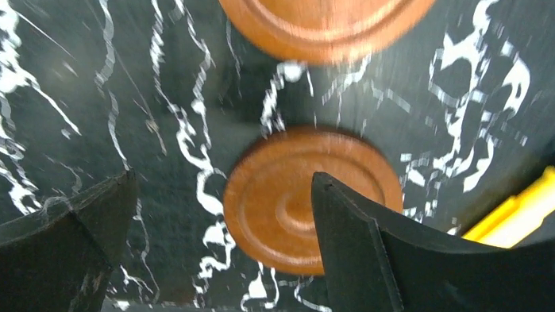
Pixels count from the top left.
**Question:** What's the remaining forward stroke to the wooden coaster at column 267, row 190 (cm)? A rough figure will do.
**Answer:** ~3 centimeters.

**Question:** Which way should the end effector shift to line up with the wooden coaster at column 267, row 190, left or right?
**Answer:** Right.

